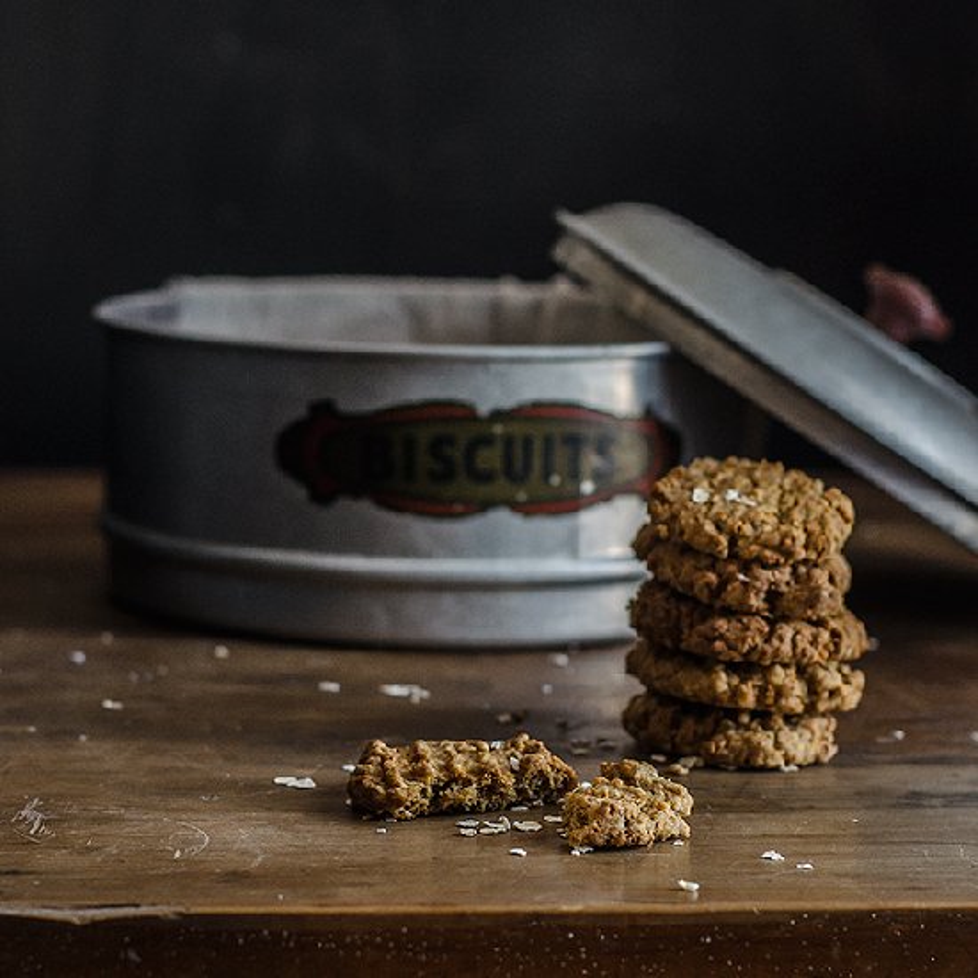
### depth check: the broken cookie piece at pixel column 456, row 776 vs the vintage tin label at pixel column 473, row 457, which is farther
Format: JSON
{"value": "vintage tin label"}

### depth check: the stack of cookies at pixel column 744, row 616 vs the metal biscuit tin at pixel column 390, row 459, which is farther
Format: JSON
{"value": "metal biscuit tin"}

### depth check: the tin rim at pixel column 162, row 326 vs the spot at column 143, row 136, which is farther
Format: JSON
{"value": "spot at column 143, row 136"}

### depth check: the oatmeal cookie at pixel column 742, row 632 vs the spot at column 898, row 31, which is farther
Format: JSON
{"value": "spot at column 898, row 31"}

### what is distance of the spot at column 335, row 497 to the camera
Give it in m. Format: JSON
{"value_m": 0.929}

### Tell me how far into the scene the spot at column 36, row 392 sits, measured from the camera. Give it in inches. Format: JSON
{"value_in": 51.9}

